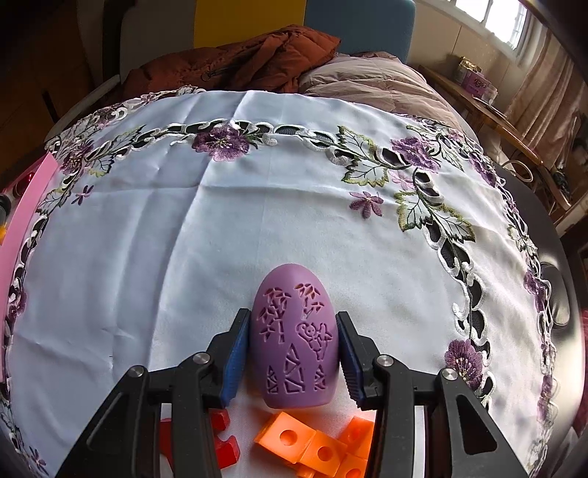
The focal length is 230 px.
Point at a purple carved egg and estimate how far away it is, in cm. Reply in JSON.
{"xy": [294, 342], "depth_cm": 9.0}
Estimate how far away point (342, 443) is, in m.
0.075
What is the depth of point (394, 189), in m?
0.176
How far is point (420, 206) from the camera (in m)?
0.171
